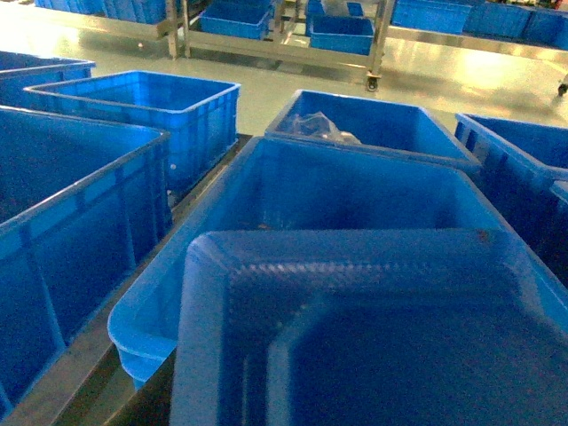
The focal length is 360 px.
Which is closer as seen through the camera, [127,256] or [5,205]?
[127,256]

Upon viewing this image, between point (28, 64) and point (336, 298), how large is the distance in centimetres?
136.5

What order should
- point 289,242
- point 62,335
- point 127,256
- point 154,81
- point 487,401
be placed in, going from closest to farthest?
point 487,401 → point 289,242 → point 62,335 → point 127,256 → point 154,81

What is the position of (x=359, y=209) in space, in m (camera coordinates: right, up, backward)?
(0.112, 0.019, -0.593)

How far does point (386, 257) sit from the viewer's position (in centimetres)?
7.7

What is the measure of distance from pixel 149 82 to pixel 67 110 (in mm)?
425

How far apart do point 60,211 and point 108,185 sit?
0.078 metres

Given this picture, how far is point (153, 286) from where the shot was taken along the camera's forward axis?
0.775 ft

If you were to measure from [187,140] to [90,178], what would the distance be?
0.344m

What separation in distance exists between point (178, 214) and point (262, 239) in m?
0.588

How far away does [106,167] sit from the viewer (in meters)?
0.402

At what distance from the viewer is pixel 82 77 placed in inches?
39.83

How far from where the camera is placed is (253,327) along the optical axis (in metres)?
0.064

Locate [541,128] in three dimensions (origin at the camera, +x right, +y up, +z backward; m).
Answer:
(0.661, 0.244, -0.939)

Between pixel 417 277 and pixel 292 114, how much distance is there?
2.531 feet

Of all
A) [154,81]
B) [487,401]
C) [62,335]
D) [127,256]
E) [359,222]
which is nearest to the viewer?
[487,401]

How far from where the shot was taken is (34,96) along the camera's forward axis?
2.184 ft

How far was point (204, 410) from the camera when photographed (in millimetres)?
63

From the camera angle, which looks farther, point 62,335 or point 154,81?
point 154,81

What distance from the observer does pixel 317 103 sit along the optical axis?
0.994 meters

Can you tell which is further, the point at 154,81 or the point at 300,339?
the point at 154,81

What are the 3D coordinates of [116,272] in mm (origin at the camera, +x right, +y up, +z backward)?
(-223, -67, -451)

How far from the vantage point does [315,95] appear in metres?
0.982
